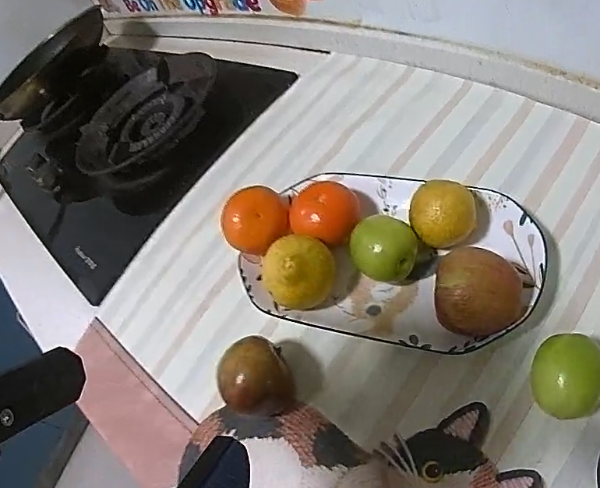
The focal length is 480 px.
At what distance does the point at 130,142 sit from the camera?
68.9cm

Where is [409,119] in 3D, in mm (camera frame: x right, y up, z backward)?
(119, 144, -530)

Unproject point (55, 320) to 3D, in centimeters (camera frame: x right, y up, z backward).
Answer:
(-33.7, -8.8, -59.0)

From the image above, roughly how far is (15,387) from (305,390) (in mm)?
298

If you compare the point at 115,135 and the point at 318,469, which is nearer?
the point at 318,469

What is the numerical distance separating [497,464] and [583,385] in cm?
8.9

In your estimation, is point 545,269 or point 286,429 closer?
point 545,269

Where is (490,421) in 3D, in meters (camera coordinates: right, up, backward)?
(0.140, -0.133, -0.323)

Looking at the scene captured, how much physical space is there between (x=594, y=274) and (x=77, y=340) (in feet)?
1.876

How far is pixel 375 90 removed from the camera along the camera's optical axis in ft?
1.908

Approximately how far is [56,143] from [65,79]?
12.7 centimetres

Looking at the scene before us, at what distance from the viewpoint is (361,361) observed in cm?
39.2

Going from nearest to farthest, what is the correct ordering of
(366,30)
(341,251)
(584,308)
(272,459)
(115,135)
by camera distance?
(584,308) < (272,459) < (341,251) < (366,30) < (115,135)

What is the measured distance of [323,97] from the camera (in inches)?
24.02

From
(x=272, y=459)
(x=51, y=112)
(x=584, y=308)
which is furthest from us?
(x=51, y=112)

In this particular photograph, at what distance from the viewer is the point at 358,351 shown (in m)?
0.398

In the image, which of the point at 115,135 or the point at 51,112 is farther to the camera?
the point at 51,112

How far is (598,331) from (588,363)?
2.65 inches

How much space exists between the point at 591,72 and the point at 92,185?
2.284ft

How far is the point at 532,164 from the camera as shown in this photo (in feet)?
1.432

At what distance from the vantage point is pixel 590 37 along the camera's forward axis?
1.238 ft

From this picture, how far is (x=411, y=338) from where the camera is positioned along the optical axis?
14.24 inches

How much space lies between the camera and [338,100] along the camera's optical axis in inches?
23.47
